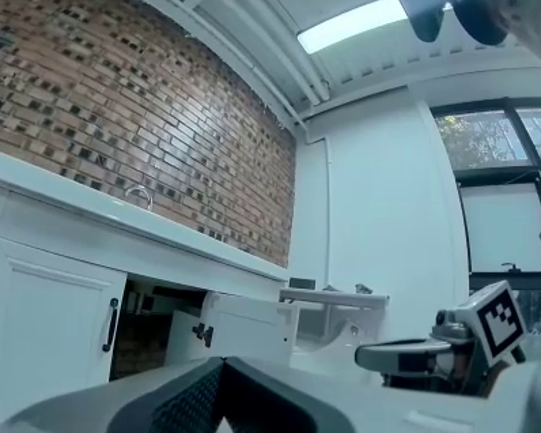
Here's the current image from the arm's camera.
1. Find the real distance, not the image one, between the spot at pixel (94,130) and the spot at pixel (156,341).
[A] 2.442 metres [B] 1.604 metres [C] 3.717 metres [D] 1.054 metres
D
2. Tell me the distance from the viewpoint to the spot at pixel (156,341).
[A] 0.756 metres [B] 0.516 metres
A
3. Calculate the distance from the spot at pixel (106,392) to the spot at pixel (25,203).
[A] 0.440 metres [B] 0.844 metres
A
4. Which sits closer to the camera, the spot at pixel (150,123) or the spot at pixel (94,130), in this frame?
[A] the spot at pixel (94,130) [B] the spot at pixel (150,123)
A
5. Depth to the spot at pixel (268,108), please.
[A] 4.209 metres [B] 9.063 metres [C] 1.955 metres
C
6. Tell me which of the spot at pixel (25,203) and the spot at pixel (106,392) is more distant from the lens.
[A] the spot at pixel (106,392) [B] the spot at pixel (25,203)
B
7. does the spot at pixel (325,209) sit further than 2.7 metres away from the lens
[A] No [B] Yes
A
